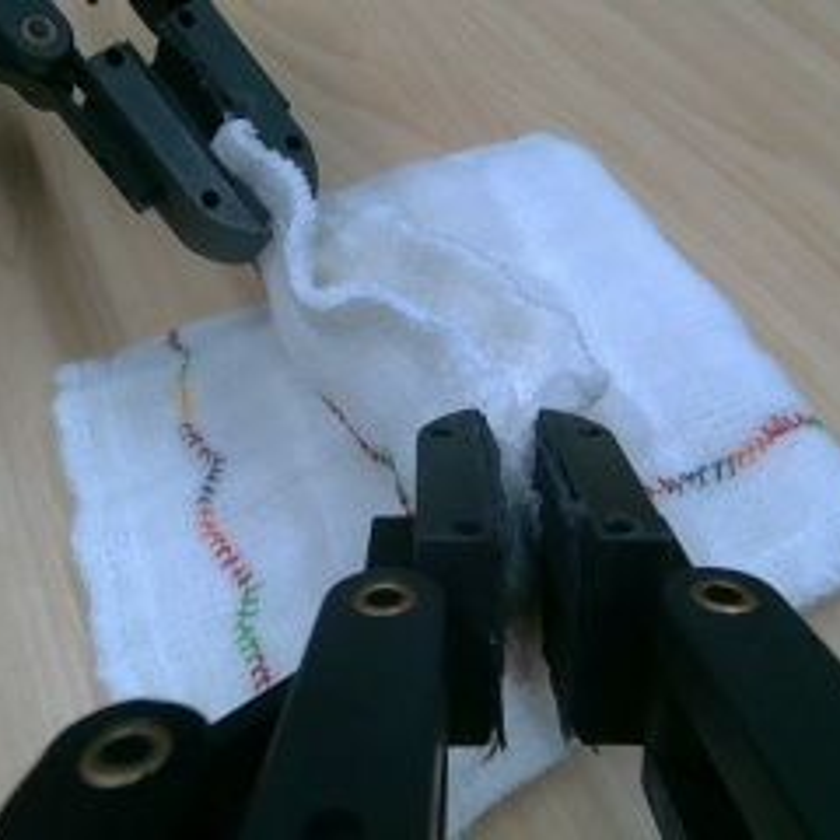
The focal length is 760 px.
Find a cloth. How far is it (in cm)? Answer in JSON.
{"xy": [481, 285], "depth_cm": 11.4}
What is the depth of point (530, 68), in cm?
27.0
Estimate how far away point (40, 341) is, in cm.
20.0
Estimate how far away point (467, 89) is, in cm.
26.2
